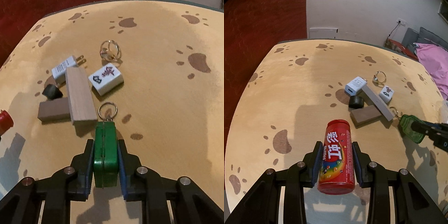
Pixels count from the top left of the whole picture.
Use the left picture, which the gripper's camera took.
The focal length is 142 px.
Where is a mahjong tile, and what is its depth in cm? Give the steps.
Pixel: (107, 78)
Opposite edges: (93, 87), (119, 70)
Span in the image = √((119 - 93)² + (87 - 70)²) = 31 px
Physical span ≈ 4.0 cm
Distance from the camera = focal length × physical span / span in the image = 142 × 4.0 / 31 = 18.3 cm
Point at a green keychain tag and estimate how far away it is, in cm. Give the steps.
Pixel: (105, 156)
Opposite edges: (93, 153), (118, 153)
Span in the image = 118 - 93 = 25 px
Physical span ≈ 1.8 cm
Distance from the camera = focal length × physical span / span in the image = 142 × 1.8 / 25 = 10.2 cm
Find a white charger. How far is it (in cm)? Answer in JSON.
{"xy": [63, 67], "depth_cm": 21.1}
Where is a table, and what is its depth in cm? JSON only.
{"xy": [175, 94], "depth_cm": 16.6}
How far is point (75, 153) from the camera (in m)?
0.17
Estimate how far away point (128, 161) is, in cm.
9.0
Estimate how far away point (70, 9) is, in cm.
38.1
